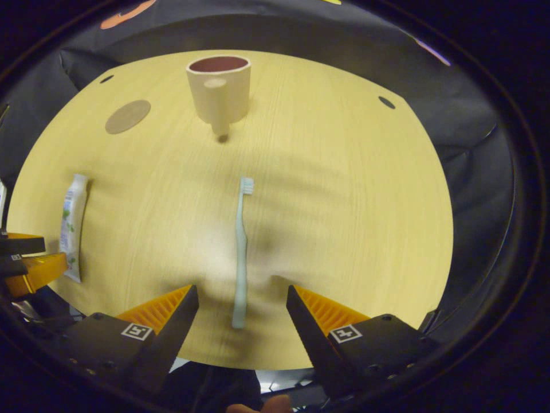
what is distance of pixel (154,115) to the camera
[cm] Just the number. -> 22.2
Pixel (315,230) vs the beige cup at (219,91), which is nearer the lens? -> beige cup at (219,91)
Work out how far pixel (341,137) is from the pale green toothbrush at (240,252). [cm] Just the number. -> 25.2
how far away is pixel (341,137) from the camera in this shot
[cm] Just the number. -> 27.2
What is the depth value of the pale green toothbrush at (240,252)? [cm] Just the number. -> 18.0
Find how much deeper pixel (264,77) is than pixel (238,330) in this image. [cm] Just the number. -> 14.2
What's the distance to pixel (251,168) from the camera position? [cm] Just the number. -> 22.1
the camera and pixel (260,78) less than 68 centimetres apart? Answer yes or no. -> Yes.
